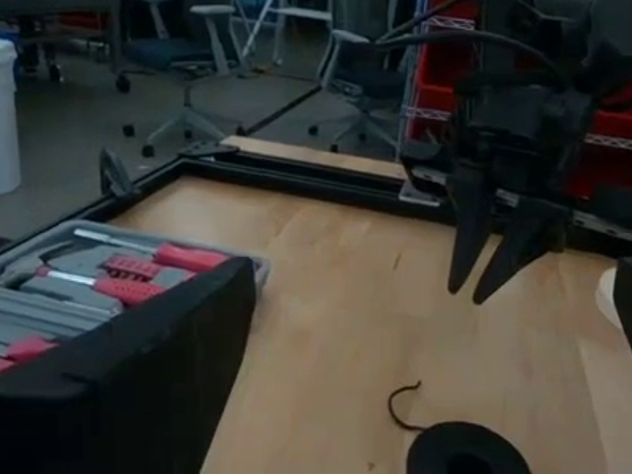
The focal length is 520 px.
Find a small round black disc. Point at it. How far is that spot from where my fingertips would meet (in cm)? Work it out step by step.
Where the fingertips would meet: at (440, 282), depth ≈ 11.0 cm
Small round black disc: at (458, 449), depth ≈ 29.4 cm
Forward = object depth − fingertip depth = 29.4 − 11.0 = 18.4 cm
Right of the fingertips ≈ 2.8 cm
Down from the fingertips ≈ 12.9 cm
Total distance = √(forward² + right² + down²) = √(18.4² + 2.8² + 12.9²) = 22.6 cm
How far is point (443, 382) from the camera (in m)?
0.39
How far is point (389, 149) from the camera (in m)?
3.20
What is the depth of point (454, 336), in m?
0.44
